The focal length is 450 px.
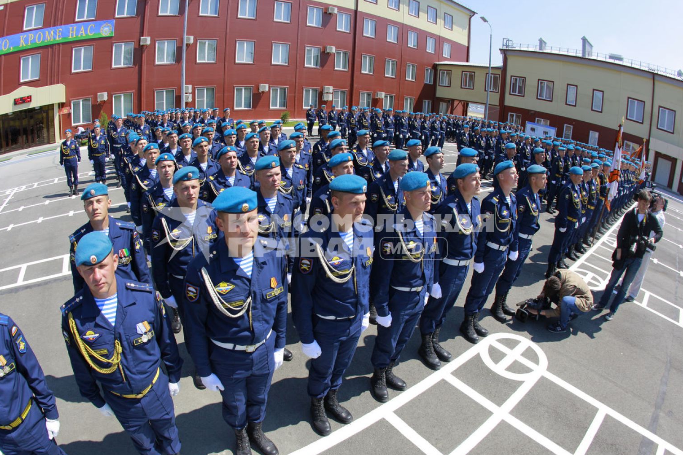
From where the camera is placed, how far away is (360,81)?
37454 millimetres

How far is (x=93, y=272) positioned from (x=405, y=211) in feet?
10.2

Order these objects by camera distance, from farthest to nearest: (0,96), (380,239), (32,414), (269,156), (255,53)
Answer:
(255,53), (0,96), (269,156), (380,239), (32,414)

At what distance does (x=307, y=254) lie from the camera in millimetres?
4028

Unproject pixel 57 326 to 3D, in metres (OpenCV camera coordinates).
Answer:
(-4.07, 1.42, 6.19)

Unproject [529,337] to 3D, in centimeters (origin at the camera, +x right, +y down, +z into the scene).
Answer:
(271, 161, 657)

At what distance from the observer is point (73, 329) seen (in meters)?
3.06

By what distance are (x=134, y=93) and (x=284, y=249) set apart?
29.5m

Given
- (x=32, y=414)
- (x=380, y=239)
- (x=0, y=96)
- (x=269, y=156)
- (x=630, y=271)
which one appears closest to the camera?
(x=32, y=414)

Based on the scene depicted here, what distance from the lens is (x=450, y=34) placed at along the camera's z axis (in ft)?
145

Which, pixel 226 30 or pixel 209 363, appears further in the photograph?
pixel 226 30

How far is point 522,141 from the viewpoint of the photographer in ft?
64.1

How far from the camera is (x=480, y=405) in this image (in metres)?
5.07

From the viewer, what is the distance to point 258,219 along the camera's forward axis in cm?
367

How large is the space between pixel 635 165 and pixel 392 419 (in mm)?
16928

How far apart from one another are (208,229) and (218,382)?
2.09m

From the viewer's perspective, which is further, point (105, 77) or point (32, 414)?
point (105, 77)

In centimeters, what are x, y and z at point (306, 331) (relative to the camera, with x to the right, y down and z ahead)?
(-32, 96, 408)

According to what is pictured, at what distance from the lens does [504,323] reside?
22.7ft

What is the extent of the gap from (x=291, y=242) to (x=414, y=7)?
41.0 meters

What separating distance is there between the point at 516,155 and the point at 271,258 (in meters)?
14.1

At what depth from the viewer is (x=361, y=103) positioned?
38150mm

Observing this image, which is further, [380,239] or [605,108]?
[605,108]
